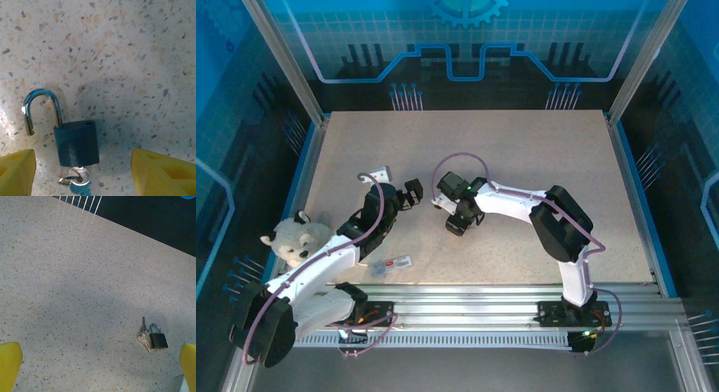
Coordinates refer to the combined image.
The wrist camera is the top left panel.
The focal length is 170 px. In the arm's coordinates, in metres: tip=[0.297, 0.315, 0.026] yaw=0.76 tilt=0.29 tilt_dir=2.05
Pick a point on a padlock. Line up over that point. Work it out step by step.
Padlock: at (77, 147)
Going straight down, the gripper lands at: (82, 155)
Gap right in the picture ≈ -0.004 m
Gap up in the picture ≈ 0.005 m
Picture right, in the arm's axes = (cos(yaw), sin(yaw)) = (cos(0.76), sin(0.76)) = (0.725, 0.689)
Picture up, in the arm's axes = (-sin(yaw), cos(yaw)) = (-0.689, 0.725)
Move = gap right × picture right + gap up × picture up = -0.004 × (0.725, 0.689) + 0.005 × (-0.689, 0.725) = (-0.006, 0.001) m
New position = tip + move = (0.297, 0.315) + (-0.006, 0.001) = (0.291, 0.316) m
Distance to move = √((-0.006)² + 0.001²) = 0.006 m
Lined up before the move (within 0.02 m)? 0.006 < 0.02, so yes
